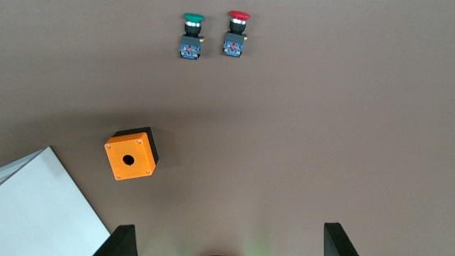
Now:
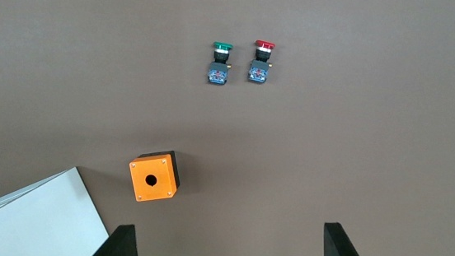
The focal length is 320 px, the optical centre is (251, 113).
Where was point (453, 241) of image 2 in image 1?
[421, 200]
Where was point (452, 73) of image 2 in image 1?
[433, 42]
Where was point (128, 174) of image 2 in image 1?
[104, 152]
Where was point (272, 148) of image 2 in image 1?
[250, 121]
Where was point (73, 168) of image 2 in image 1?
[47, 148]
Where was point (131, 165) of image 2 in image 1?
[106, 146]
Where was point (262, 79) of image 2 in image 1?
[237, 53]
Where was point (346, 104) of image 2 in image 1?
[325, 75]
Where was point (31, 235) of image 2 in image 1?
[10, 226]
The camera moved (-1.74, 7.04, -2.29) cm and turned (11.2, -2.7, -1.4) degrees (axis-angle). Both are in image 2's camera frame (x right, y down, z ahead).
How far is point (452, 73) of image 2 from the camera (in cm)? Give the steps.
Match in image 1: (433, 42)
Lens distortion: small
Without the rotation = (433, 42) rotated by (-11.2, 2.7, 1.4) degrees = (450, 109)
Disparity in y = 109 - 73 = 36 px
Pixels from centre = 109 - 113 = -4 px
Depth = (focal length · move down - pixels from centre · move ahead) / disparity = (320 · 7.04 - (-4) · (-2.29)) / 36 = (2252.8 - 9.16) / 36 = 2243.64 / 36 = 62.3 cm
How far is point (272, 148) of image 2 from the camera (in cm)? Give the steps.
Match in image 1: (250, 121)
Lens distortion: small
Without the rotation = (250, 121) rotated by (-11.2, 2.7, 1.4) degrees = (264, 185)
Disparity in y = 185 - 148 = 37 px
Pixels from centre = 185 - 113 = 72 px
Depth = (focal length · move down - pixels from centre · move ahead) / disparity = (320 · 7.04 - 72 · (-2.29)) / 37 = (2252.8 - (-164.88)) / 37 = 2417.68 / 37 = 65.3 cm
